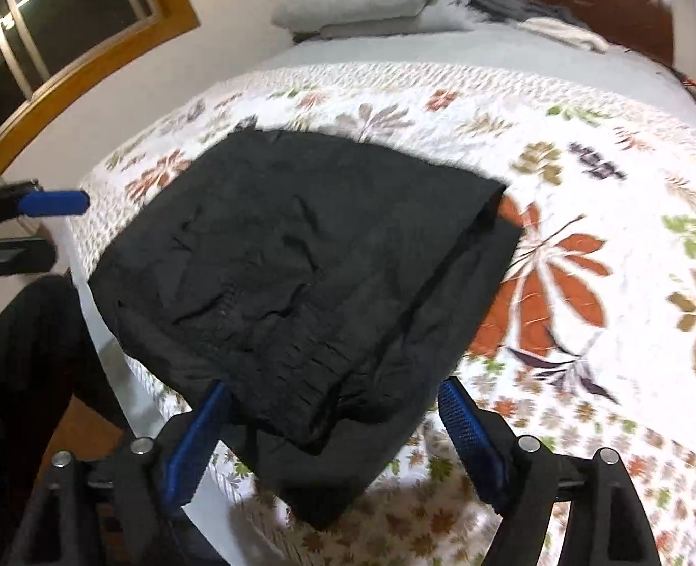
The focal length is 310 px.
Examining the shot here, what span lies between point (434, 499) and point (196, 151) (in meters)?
0.648

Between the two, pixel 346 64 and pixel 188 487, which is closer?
pixel 188 487

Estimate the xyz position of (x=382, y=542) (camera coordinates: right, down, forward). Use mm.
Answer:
(20, 135, 121)

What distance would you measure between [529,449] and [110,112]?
5.935 ft

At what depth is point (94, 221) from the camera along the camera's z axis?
48.3cm

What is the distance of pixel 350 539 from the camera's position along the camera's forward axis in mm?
126

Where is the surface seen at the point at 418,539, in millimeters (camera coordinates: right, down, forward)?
(39, 131, 118)

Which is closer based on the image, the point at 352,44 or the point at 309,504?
the point at 309,504

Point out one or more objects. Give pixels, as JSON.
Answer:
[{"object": "wood-framed window", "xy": [64, 16]}]

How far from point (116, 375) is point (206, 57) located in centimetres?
186.7

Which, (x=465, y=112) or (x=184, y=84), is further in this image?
(x=184, y=84)

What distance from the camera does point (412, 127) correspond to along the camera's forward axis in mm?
400

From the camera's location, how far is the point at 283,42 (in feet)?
5.434

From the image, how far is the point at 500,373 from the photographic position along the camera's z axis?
0.523ft

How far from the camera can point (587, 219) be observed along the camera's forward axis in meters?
0.209

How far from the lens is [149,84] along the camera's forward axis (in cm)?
115.0

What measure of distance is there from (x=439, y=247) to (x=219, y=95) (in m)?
1.008

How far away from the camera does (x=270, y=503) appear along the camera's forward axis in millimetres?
149
